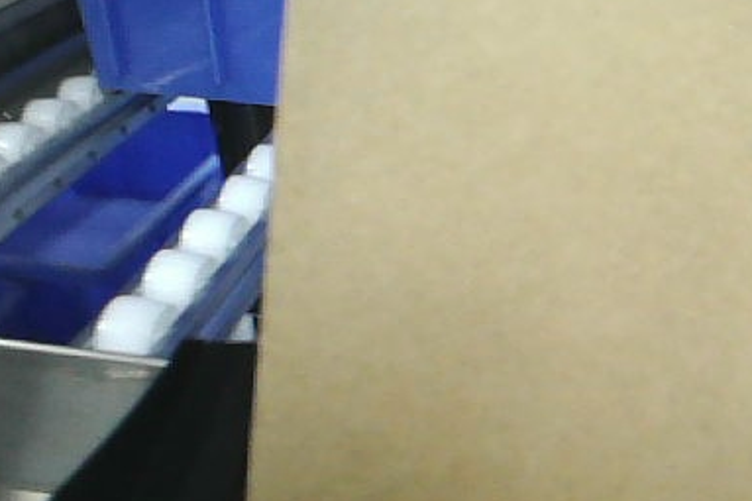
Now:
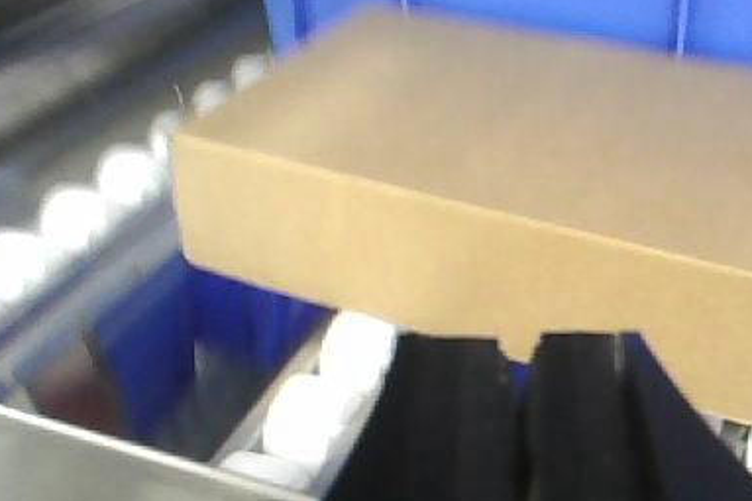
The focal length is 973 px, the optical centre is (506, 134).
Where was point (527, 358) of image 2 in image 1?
[305, 275]
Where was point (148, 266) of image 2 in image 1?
out of view
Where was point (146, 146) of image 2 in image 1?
out of view
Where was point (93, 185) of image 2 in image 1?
out of view
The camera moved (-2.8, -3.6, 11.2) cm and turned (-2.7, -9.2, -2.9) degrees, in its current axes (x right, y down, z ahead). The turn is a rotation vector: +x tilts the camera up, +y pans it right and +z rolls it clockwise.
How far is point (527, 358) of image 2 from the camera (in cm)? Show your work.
Same point in image 1: (305, 275)
Lens distortion: small
Corrected for the turn = (305, 275) rotated by (2.7, 9.2, 2.9) degrees = (459, 220)
Disparity in y = 220 − 358 = -138 px
Pixels from centre = 220 − 134 = 86 px
Depth = (focal length × move down − pixels from centre × move ahead) ÷ disparity = (973 × (-3.6) − 86 × 11.2) ÷ (-138) = (-3502.8 − 963.2) ÷ (-138) = -4466 ÷ (-138) = 32.4 cm
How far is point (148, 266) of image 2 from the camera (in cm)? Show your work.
Same point in image 1: out of view, so can't triangulate
Depth by eye ≈ 41.5 cm
